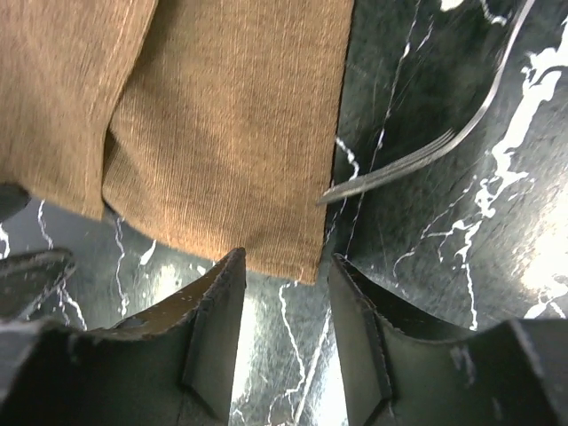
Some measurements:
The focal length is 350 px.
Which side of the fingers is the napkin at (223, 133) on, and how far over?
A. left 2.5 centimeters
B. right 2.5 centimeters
A.
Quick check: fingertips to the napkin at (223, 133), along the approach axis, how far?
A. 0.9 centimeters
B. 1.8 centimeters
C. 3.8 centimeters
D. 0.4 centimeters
C.
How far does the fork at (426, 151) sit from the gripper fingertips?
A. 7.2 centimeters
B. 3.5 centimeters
A.
